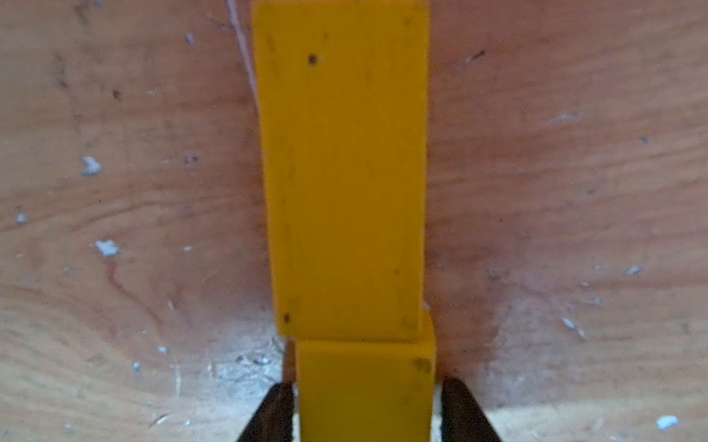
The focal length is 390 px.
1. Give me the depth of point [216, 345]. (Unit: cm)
10.2 cm.
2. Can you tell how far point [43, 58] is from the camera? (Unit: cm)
8.2 cm.
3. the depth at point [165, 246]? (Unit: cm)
9.4 cm.
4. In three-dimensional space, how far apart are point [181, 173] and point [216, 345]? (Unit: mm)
41 mm.
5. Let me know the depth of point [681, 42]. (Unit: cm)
7.0 cm.
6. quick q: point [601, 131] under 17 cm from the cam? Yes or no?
Yes.
